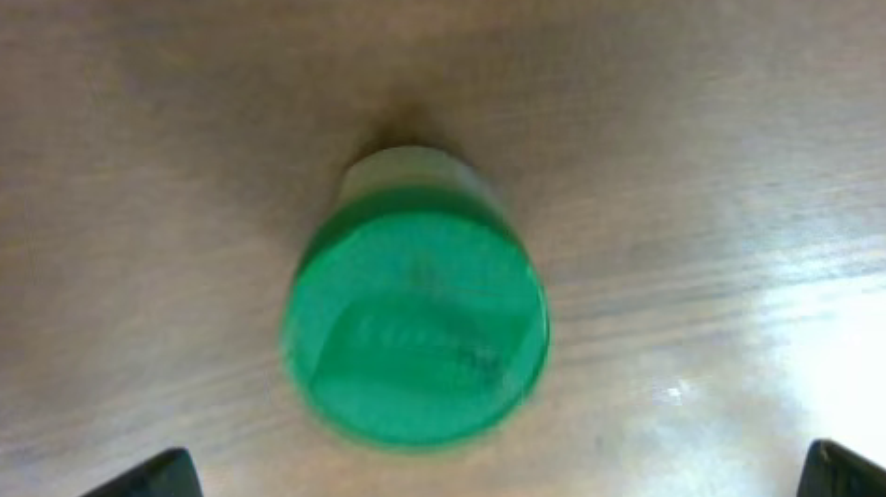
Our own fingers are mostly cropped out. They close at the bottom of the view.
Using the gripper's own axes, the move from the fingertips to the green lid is 1.9 cm left, 0.2 cm up and 4.8 cm forward.
